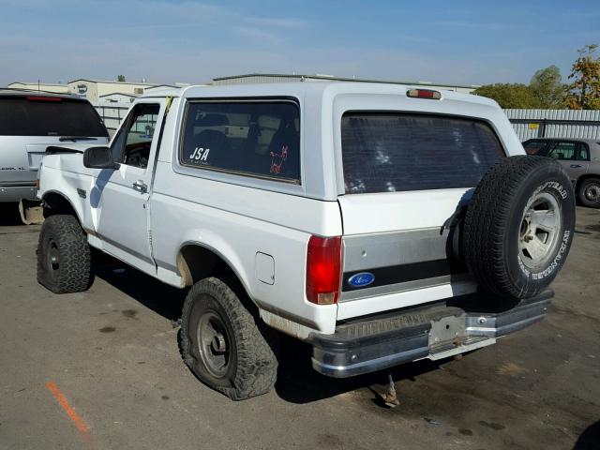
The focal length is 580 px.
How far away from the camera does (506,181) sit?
3154mm

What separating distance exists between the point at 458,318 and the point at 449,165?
3.13 feet

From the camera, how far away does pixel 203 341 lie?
3.96 m

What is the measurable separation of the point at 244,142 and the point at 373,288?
4.21 feet

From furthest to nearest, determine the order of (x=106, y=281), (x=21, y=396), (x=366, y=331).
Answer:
(x=106, y=281), (x=21, y=396), (x=366, y=331)

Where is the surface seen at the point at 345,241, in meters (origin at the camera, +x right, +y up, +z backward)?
(0.23, -0.08, -2.96)

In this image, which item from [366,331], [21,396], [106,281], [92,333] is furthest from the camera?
[106,281]

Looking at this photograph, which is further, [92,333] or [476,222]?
[92,333]

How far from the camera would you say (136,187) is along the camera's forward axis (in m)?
4.42

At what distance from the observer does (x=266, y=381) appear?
11.9 feet

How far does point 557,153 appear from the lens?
1425cm

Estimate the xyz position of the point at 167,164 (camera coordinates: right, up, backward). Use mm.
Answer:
(-947, 432, -4156)

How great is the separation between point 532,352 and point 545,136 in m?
16.9

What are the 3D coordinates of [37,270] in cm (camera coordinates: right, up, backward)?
(-273, -47, -606)

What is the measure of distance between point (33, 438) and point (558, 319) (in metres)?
4.71

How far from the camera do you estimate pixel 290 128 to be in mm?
3336

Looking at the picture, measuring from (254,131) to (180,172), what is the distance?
700 millimetres

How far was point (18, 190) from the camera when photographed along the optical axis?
786 cm

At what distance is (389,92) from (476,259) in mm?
1083

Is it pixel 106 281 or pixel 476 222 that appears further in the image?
pixel 106 281

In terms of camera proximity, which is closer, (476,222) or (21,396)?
(476,222)

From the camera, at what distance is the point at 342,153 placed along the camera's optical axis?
10.4ft

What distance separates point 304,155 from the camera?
3.13 m
